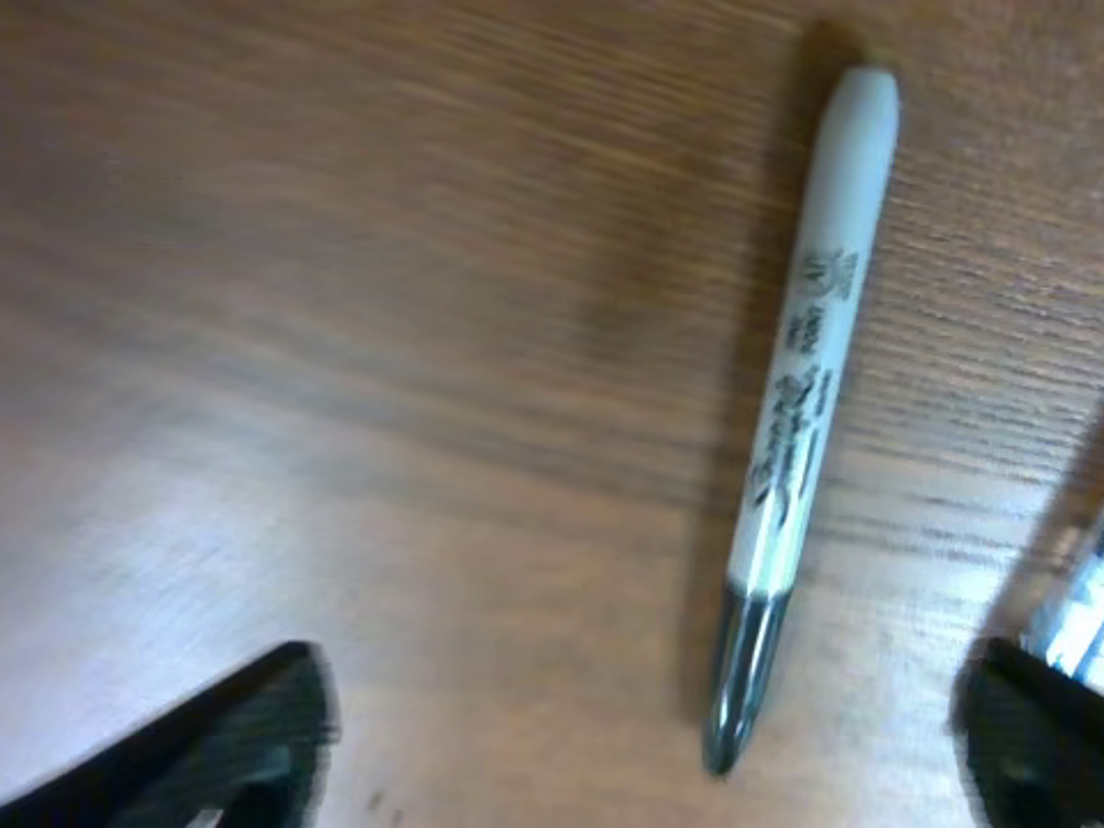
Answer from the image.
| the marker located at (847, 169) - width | 11 mm. |
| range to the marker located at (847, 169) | 106 mm. |
